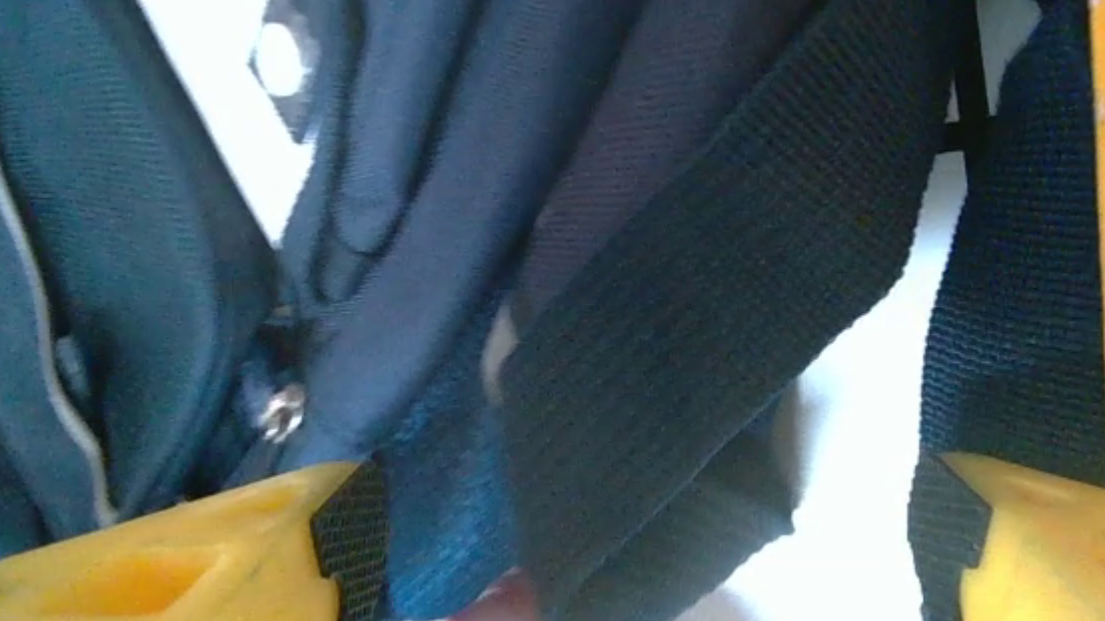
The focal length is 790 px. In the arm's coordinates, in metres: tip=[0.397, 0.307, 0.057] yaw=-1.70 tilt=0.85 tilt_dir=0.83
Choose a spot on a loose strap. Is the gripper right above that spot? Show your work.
Loose strap: pixel (750, 320)
Where the gripper would land: (646, 499)
Offset right in the image ≈ 0.012 m
Offset up in the image ≈ 0.022 m
Image right, in the arm's axes = (cos(yaw), sin(yaw)) = (cos(-1.70), sin(-1.70)) = (-0.129, -0.992)
Image up, in the arm's axes = (-sin(yaw), cos(yaw)) = (0.992, -0.129)
Move = offset right · image right + offset up · image up = 0.012 · (-0.129, -0.992) + 0.022 · (0.992, -0.129) = (0.020, -0.015) m
New position = tip + move = (0.397, 0.307) + (0.020, -0.015) = (0.417, 0.292) m
Length of the move = √(0.020² + (-0.015)²) = 0.025 m
Lined up (within 0.02 m)? 0.025 ≥ 0.02, so no
